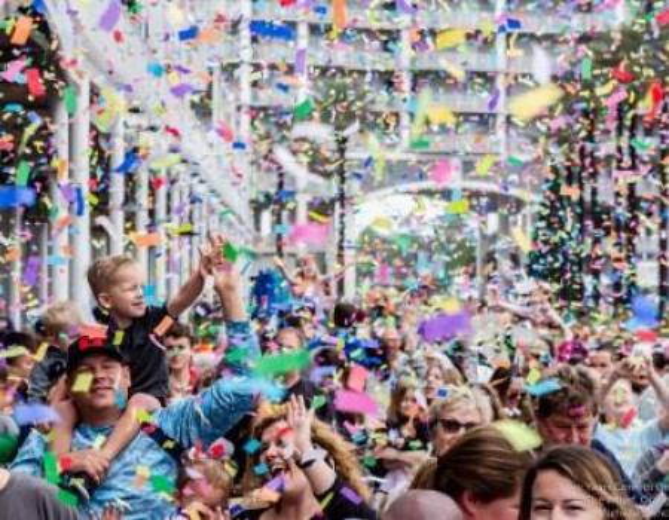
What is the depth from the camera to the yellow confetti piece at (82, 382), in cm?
553.1
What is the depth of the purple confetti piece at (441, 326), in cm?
1174.2
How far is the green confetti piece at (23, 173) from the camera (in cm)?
1142.6
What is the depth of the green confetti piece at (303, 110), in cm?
1183.6
